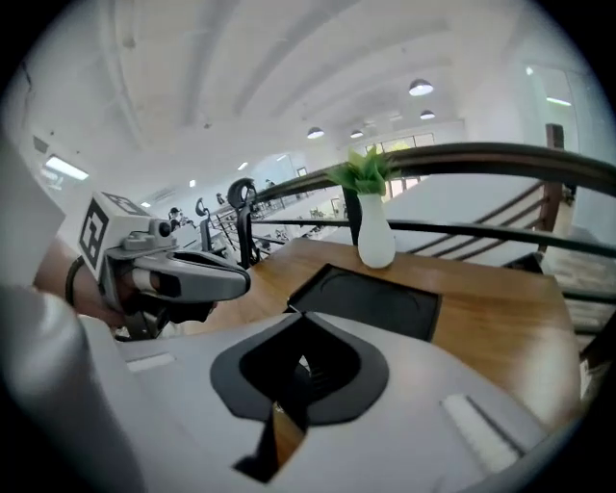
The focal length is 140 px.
The estimated depth of pixel <219, 276> from the camera is 0.11 meters.
Measured in 3D, the distance from pixel <337, 297> to pixel <239, 133> is 5.89 meters.
Pixel <206, 142> lies at a distance from pixel <411, 222> of about 5.81 meters.
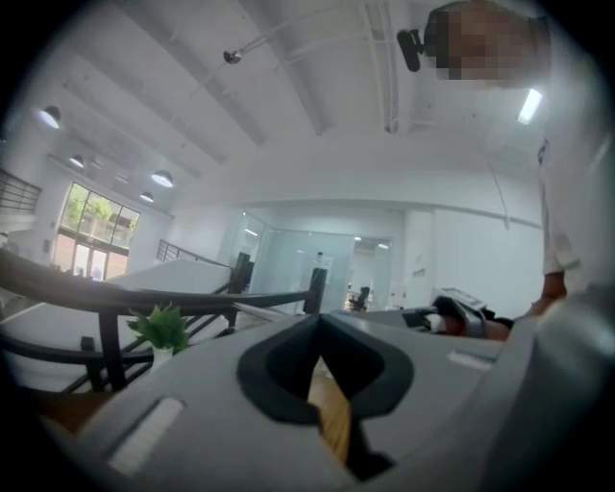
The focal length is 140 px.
The estimated depth of pixel <306, 225> from the camera is 4.27 meters.
Measured in 3D, the distance from pixel <283, 137> to pixel <405, 213> is 3.35 meters.
Pixel <300, 231> lies at a distance from pixel <222, 281> of about 2.69 meters.
